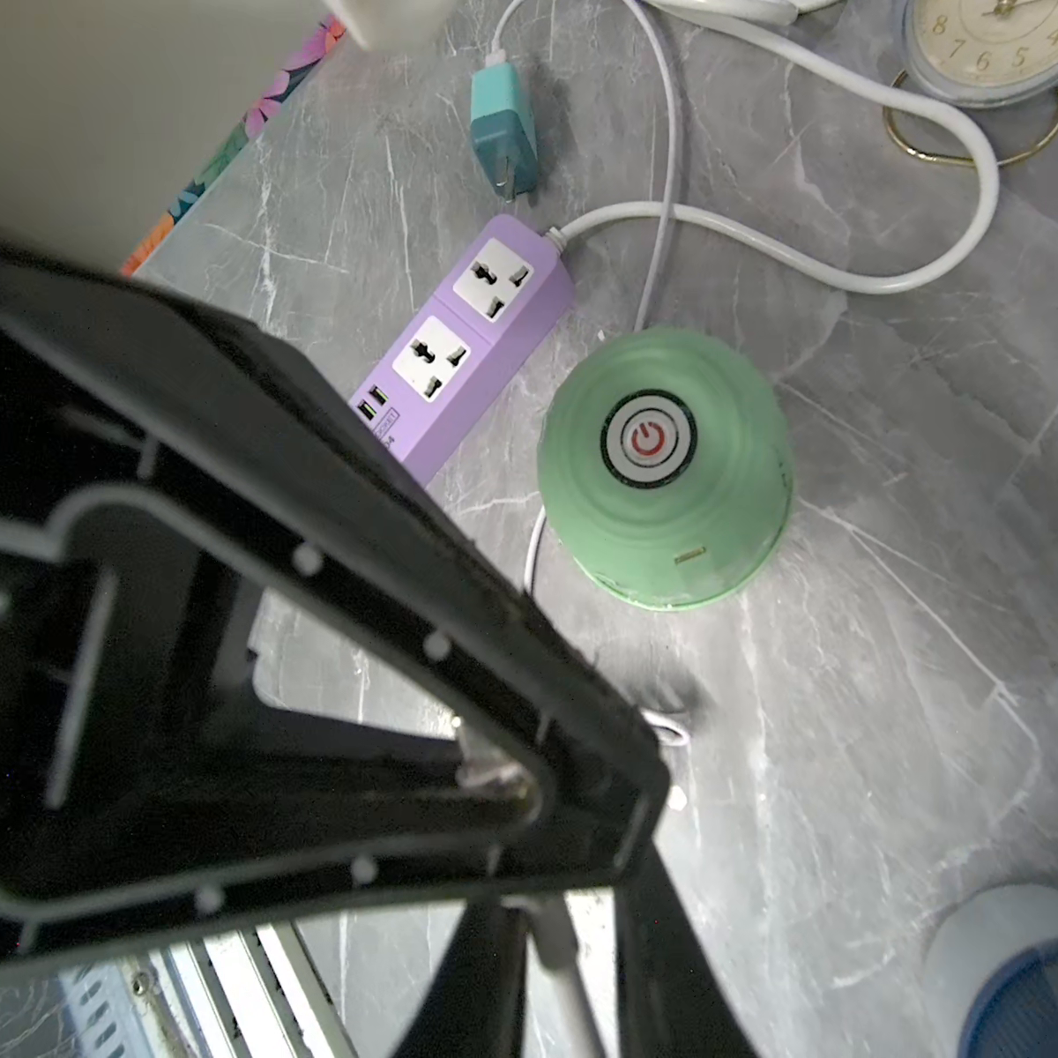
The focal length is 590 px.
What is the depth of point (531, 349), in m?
0.322
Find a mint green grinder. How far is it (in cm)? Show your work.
Pixel: (665, 469)
Edge pixels: (647, 331), (682, 609)
Size in pixels = sqrt((682 - 647)**2 + (609 - 331)**2) = 280 px
Real size ~ 8.2 cm
Depth = focal length * real size / size in pixels = 590 * 8.2 / 280 = 17.3 cm
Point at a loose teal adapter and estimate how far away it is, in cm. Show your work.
Pixel: (502, 129)
Edge pixels: (470, 125), (534, 117)
Size in pixels = sqrt((534 - 470)**2 + (125 - 117)**2) = 64 px
Real size ~ 3.5 cm
Depth = focal length * real size / size in pixels = 590 * 3.5 / 64 = 32.3 cm
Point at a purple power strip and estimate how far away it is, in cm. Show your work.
Pixel: (468, 338)
Edge pixels: (423, 305), (514, 378)
Size in pixels = sqrt((514 - 423)**2 + (378 - 305)**2) = 117 px
Real size ~ 5.9 cm
Depth = focal length * real size / size in pixels = 590 * 5.9 / 117 = 29.8 cm
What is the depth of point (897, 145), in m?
0.289
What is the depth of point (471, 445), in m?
0.325
